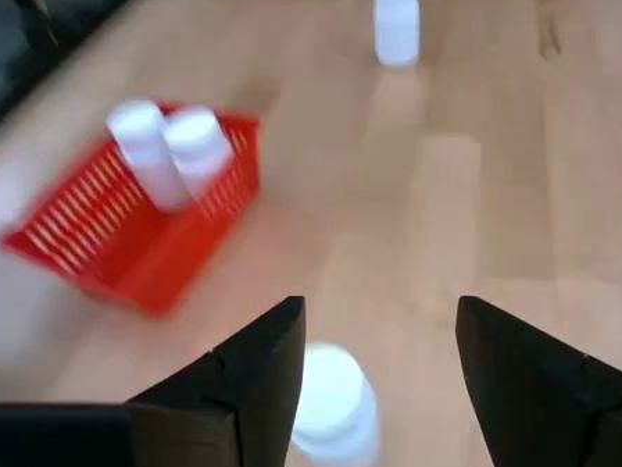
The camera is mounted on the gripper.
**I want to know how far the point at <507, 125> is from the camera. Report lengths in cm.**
Approx. 36.1 cm

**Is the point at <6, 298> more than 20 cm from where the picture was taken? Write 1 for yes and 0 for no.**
1

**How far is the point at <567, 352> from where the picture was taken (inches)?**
Approx. 2.9 in

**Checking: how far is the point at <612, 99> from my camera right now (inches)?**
Approx. 14.2 in

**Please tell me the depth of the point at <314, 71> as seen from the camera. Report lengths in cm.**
Approx. 45.6 cm

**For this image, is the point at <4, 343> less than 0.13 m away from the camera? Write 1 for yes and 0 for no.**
0

